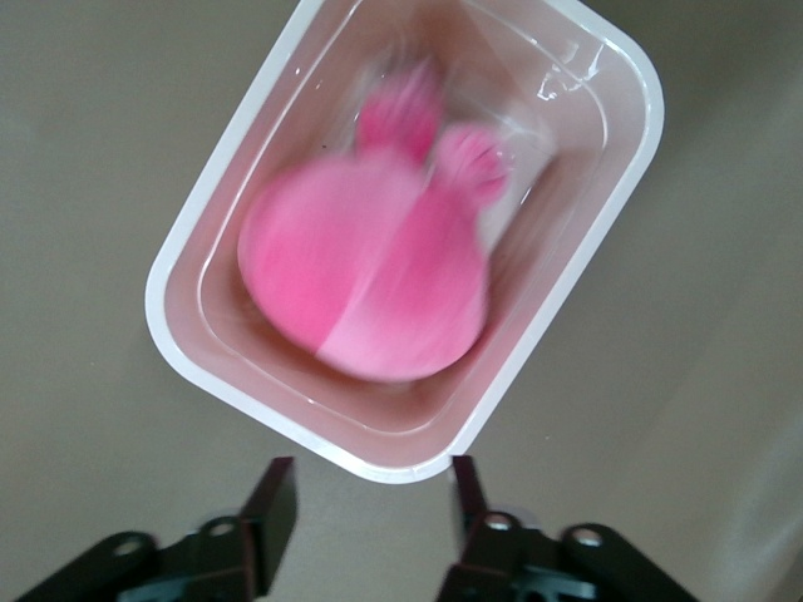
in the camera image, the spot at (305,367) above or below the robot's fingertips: Above.
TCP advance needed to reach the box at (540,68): 22.7 centimetres.
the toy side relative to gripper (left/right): Left.
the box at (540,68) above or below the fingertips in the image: Above.
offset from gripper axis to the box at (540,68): 11.6 centimetres to the right, 21.3 centimetres up.
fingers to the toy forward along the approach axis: 17.7 centimetres.
